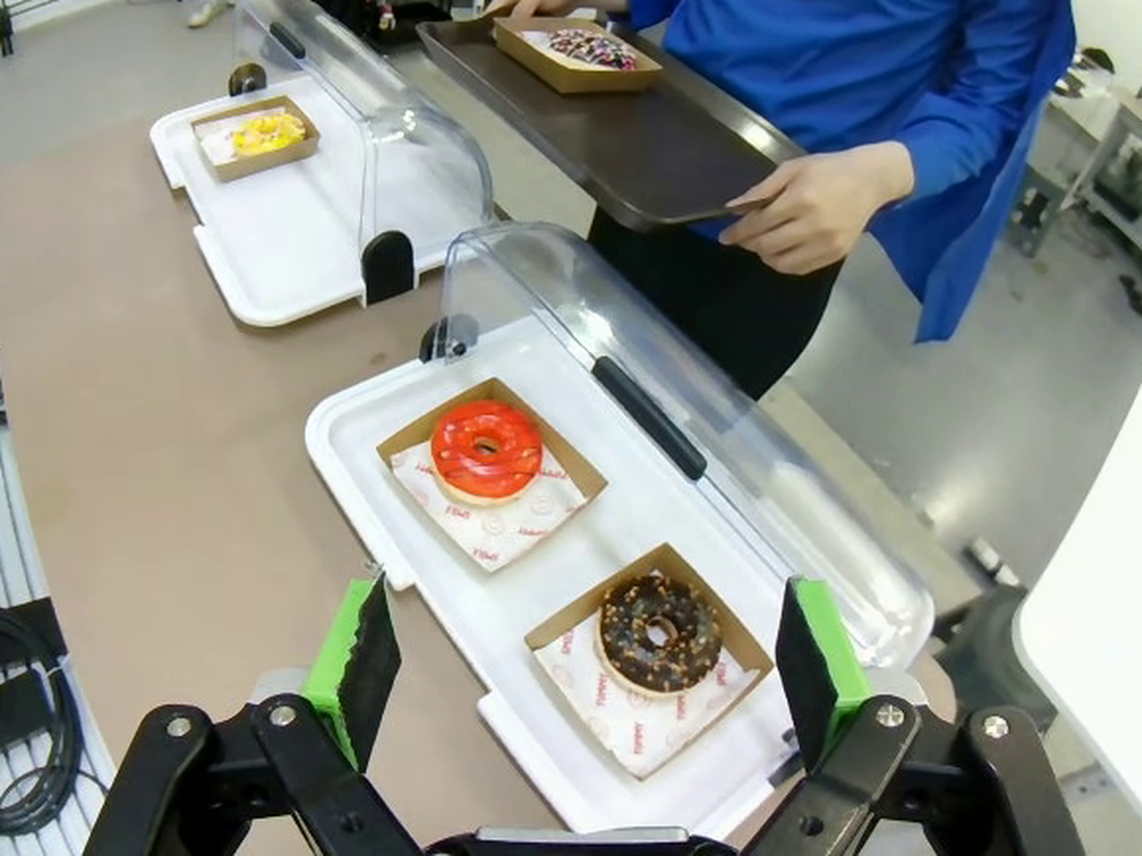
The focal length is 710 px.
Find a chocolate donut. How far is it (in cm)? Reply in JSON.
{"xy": [646, 605], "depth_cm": 50.7}
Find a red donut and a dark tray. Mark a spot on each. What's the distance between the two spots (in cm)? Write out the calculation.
Red donut: pixel (485, 443), depth: about 57.1 cm
Dark tray: pixel (660, 156), depth: about 60.7 cm
Difference across the image: about 29.2 cm
Depth difference = 60.7 - 57.1 = 3.6 cm
Distance = sqrt(difference across the image^2 + depth difference^2) = sqrt(29.2^2 + 3.6^2) = 29.4 cm
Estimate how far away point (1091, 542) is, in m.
0.689
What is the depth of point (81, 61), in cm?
246.0
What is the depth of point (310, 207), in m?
0.760
